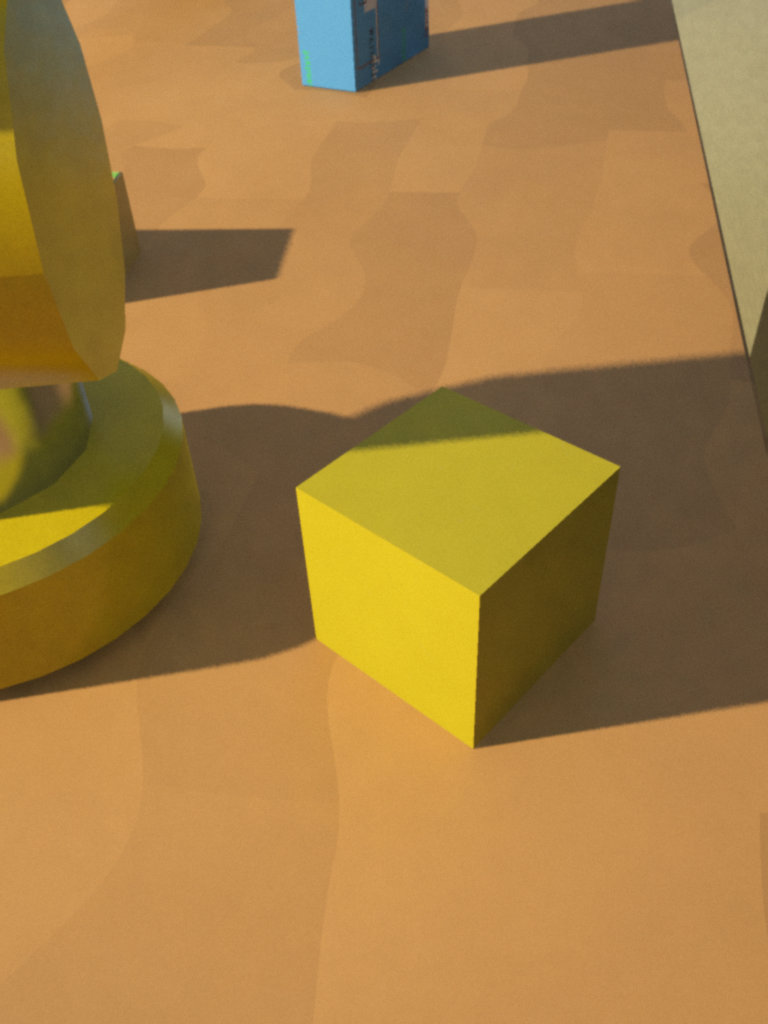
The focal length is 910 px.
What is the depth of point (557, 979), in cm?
15.7
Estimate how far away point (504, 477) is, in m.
0.18
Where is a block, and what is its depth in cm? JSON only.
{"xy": [457, 556], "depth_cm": 16.8}
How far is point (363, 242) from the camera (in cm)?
37.5
